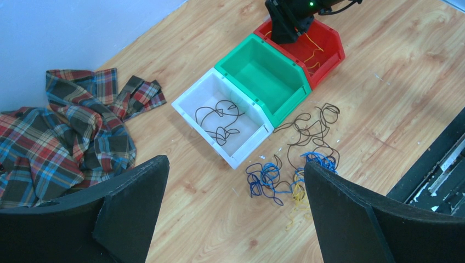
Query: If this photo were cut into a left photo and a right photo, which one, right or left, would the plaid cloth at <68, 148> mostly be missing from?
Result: right
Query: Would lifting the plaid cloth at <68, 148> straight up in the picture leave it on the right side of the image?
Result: no
